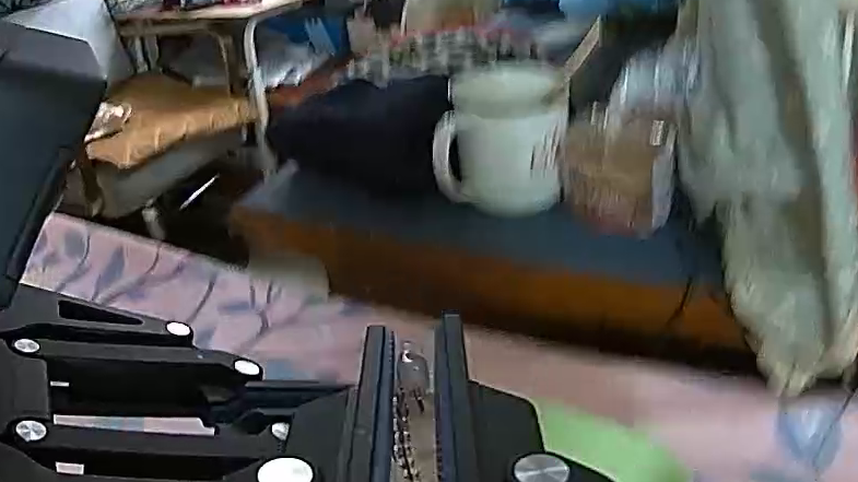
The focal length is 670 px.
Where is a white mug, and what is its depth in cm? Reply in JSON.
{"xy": [513, 108], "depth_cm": 45.9}
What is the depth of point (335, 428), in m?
0.092
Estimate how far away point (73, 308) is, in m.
0.180
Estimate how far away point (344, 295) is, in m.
0.523
